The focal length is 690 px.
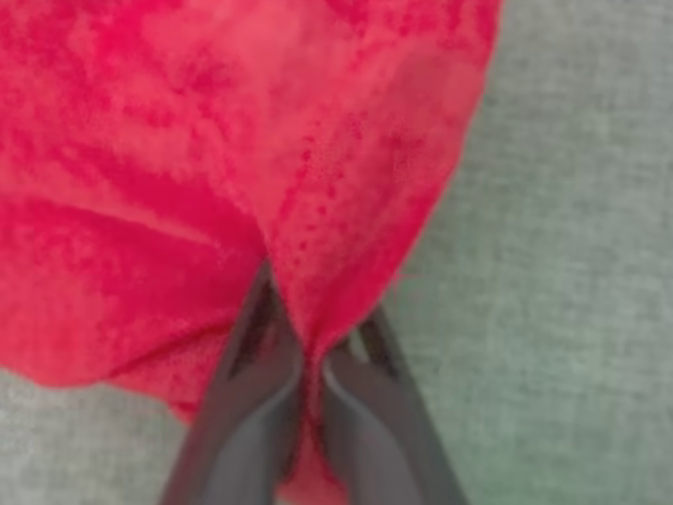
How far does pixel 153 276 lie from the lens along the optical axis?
10.0 cm

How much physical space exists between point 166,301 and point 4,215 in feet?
0.089

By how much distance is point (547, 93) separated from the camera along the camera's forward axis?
0.104 meters

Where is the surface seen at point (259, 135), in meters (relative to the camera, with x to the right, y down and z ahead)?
(-0.011, -0.016, 0.096)

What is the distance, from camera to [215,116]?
98 millimetres

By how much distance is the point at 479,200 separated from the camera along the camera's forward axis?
4.11 inches

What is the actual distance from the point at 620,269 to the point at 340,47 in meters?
0.053

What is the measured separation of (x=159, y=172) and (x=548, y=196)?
58 mm

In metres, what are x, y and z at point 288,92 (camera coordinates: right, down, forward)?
(-0.007, -0.023, 0.097)

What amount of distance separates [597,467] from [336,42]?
7.5cm

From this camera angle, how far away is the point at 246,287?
0.327 feet

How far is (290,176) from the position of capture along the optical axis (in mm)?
96

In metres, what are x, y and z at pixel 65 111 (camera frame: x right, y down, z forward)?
(-0.040, -0.021, 0.098)

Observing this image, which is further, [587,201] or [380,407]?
[587,201]

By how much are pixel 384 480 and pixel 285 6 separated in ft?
0.214

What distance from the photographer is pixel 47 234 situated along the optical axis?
0.099m

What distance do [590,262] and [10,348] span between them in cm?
8.7

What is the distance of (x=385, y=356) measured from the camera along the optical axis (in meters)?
0.086

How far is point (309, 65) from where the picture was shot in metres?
0.097
